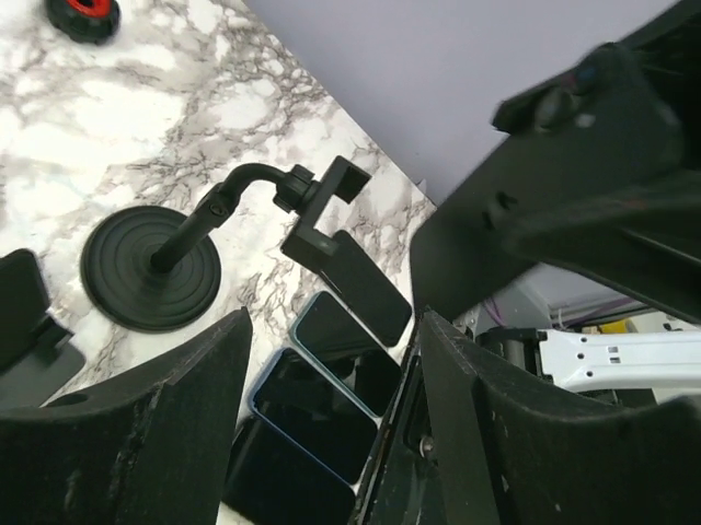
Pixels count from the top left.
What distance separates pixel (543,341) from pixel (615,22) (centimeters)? 36.7 cm
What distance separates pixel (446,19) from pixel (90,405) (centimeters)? 58.2 cm
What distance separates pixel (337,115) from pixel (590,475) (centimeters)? 59.6 cm
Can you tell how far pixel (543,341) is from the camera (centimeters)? 44.0 cm
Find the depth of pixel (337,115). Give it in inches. 23.4 in
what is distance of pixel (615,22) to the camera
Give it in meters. 0.476 m
